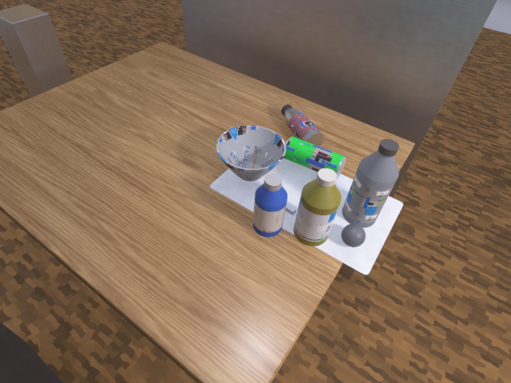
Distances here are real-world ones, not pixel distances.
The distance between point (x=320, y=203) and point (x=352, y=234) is 104 millimetres.
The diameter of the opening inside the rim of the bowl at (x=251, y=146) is 136 millimetres.
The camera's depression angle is 47 deg.
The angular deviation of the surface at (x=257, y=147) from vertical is 32 deg.
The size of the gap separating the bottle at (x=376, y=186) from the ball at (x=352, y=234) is 20 millimetres.
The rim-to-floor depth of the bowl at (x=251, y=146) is 69 millimetres.
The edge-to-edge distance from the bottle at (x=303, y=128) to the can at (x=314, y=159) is 8 millimetres.
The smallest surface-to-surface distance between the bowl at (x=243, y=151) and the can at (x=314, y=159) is 28 millimetres.
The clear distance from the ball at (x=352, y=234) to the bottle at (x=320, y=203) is 21 millimetres.
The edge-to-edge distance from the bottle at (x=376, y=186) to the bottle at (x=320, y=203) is 46 millimetres.
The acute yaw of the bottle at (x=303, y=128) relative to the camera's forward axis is 28 deg.
